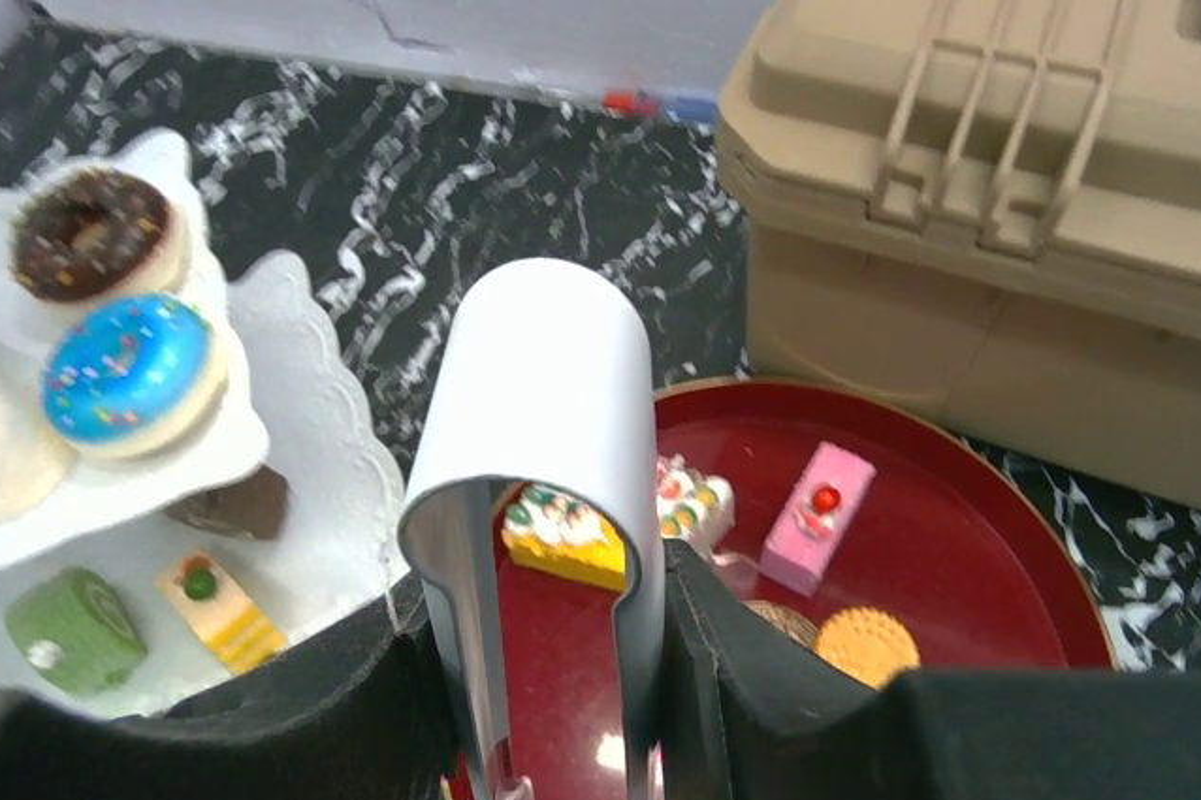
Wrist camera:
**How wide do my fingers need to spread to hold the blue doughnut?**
Approximately 6.6 cm.

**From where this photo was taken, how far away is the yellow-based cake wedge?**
38.5 cm.

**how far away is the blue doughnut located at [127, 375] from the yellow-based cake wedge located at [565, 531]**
Around 19.1 cm, point to point.

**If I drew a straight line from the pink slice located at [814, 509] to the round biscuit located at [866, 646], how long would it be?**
Around 6.7 cm, point to point.

